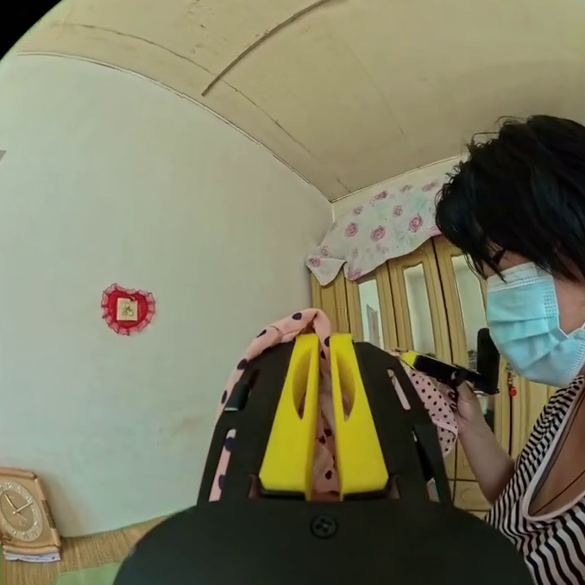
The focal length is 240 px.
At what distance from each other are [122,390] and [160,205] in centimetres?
98.6

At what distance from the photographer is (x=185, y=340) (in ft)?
4.032

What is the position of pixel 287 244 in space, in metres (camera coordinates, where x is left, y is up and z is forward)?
(0.043, 0.390, 1.990)

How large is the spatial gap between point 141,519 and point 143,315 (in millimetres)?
1021

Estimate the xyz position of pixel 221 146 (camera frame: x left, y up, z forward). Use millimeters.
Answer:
(552, 1114, 1668)

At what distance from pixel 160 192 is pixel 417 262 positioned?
1650 mm

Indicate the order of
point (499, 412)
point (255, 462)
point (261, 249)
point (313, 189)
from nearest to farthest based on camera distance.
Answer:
point (255, 462) → point (499, 412) → point (261, 249) → point (313, 189)

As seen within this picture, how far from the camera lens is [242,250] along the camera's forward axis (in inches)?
64.81

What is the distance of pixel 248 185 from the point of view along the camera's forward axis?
70.76 inches

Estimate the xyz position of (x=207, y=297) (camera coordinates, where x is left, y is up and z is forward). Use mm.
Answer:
(494, -15, 1387)

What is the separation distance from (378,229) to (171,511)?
85.06 inches

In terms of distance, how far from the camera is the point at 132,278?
1.094 m

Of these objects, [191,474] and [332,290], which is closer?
[191,474]

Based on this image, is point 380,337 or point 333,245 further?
point 333,245

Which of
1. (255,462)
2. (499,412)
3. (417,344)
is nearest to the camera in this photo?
(255,462)

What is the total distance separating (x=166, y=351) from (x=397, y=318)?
140.7cm

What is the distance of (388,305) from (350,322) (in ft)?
1.017

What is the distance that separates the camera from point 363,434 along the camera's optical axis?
64 mm

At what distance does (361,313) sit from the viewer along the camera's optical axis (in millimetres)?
1710

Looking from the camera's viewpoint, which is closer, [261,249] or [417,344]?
[417,344]

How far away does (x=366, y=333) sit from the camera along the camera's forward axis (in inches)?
65.32

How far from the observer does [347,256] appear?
185.9 cm

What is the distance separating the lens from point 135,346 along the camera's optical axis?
102.6 centimetres
